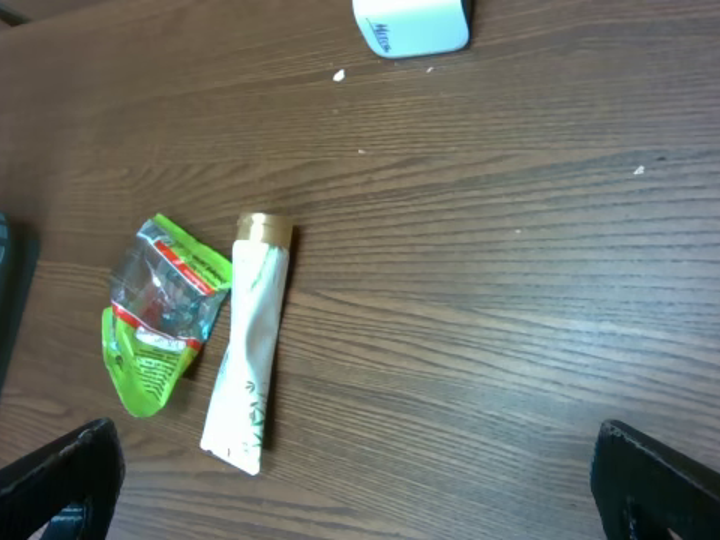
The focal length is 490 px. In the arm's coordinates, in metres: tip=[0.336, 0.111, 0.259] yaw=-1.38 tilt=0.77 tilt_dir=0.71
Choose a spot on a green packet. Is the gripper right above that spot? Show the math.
Green packet: at (170, 284)
Spot straight below the gripper: (525, 397)
Error right in the picture ≈ -0.311 m
Error up in the picture ≈ 0.098 m
Picture right, in the arm's axes = (cos(yaw), sin(yaw)) = (cos(-1.38), sin(-1.38)) = (0.190, -0.982)
Picture up, in the arm's axes = (-sin(yaw), cos(yaw)) = (0.982, 0.190)
Move = error right × picture right + error up × picture up = -0.311 × (0.190, -0.982) + 0.098 × (0.982, 0.190) = (0.037, 0.324) m
New position = tip + move = (0.336, 0.111) + (0.037, 0.324) = (0.373, 0.435) m
Length of the move = √(0.037² + 0.324²) = 0.326 m
Lined up (within 0.02 m)? 0.326 ≥ 0.02, so no
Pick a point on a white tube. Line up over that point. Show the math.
White tube: at (260, 249)
Spot straight below the gripper: (525, 397)
Error right in the picture ≈ -0.199 m
Error up in the picture ≈ 0.117 m
Picture right, in the arm's axes = (cos(yaw), sin(yaw)) = (cos(-1.38), sin(-1.38)) = (0.190, -0.982)
Picture up, in the arm's axes = (-sin(yaw), cos(yaw)) = (0.982, 0.190)
Move = error right × picture right + error up × picture up = -0.199 × (0.190, -0.982) + 0.117 × (0.982, 0.190) = (0.077, 0.218) m
New position = tip + move = (0.336, 0.111) + (0.077, 0.218) = (0.413, 0.329) m
Length of the move = √(0.077² + 0.218²) = 0.231 m
Already lined up (within 0.02 m)? 0.231 ≥ 0.02, so no
